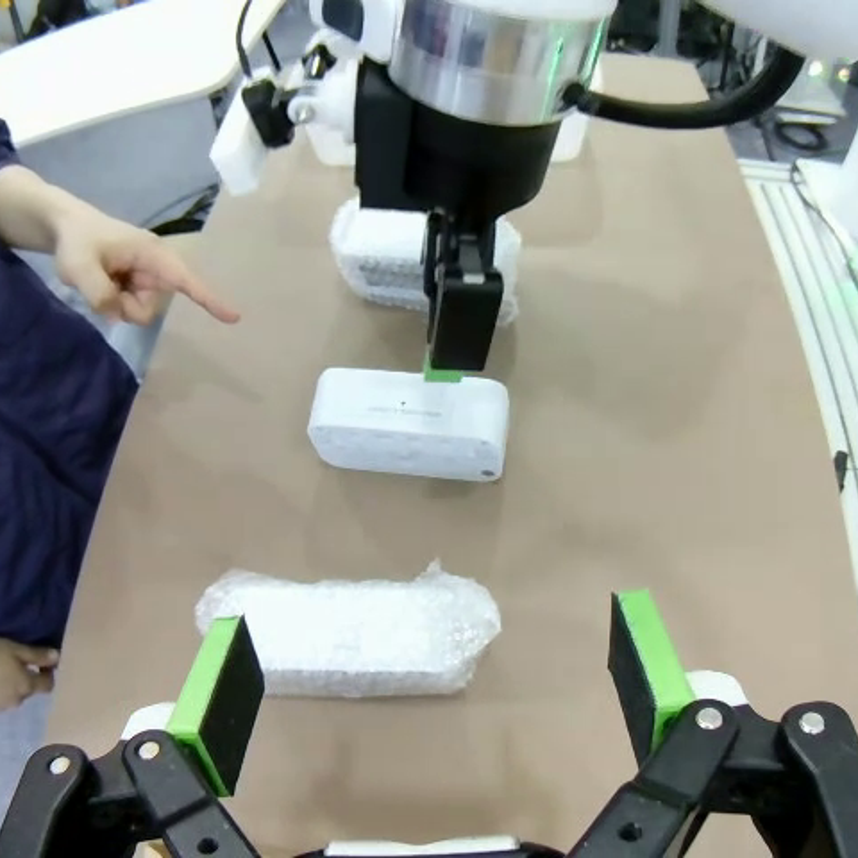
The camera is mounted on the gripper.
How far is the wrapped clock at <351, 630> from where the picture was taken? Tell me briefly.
In camera coordinates, the wrapped clock at <351, 630> has a depth of 0.350 m.
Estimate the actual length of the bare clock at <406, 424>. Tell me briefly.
The longest side of the bare clock at <406, 424> is approximately 0.131 m.
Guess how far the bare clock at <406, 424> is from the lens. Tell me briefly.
The bare clock at <406, 424> lies at roughly 0.422 m from the camera.
